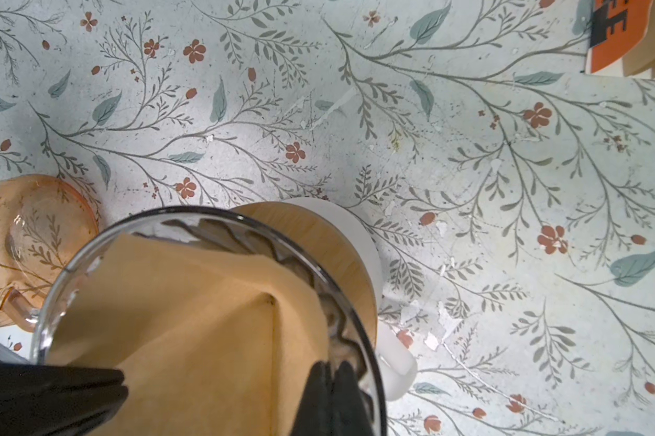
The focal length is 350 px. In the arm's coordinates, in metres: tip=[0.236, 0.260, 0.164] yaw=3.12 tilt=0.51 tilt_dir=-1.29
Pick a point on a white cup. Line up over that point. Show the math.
White cup: at (369, 244)
Where the gripper would land: (367, 262)
Error right in the picture ≈ 0.002 m
Error up in the picture ≈ 0.013 m
Picture right, in the arm's axes = (cos(yaw), sin(yaw)) = (cos(3.12), sin(3.12)) = (-1.000, 0.022)
Picture up, in the arm's axes = (-sin(yaw), cos(yaw)) = (-0.022, -1.000)
Move = error right × picture right + error up × picture up = 0.002 × (-1.000, 0.022) + 0.013 × (-0.022, -1.000) = (-0.002, -0.013) m
New position = tip + move = (0.236, 0.260) + (-0.002, -0.013) = (0.234, 0.247) m
Distance to move = √((-0.002)² + (-0.013)²) = 0.013 m
Lined up to begin with (within 0.02 m)? 0.013 < 0.02, so yes
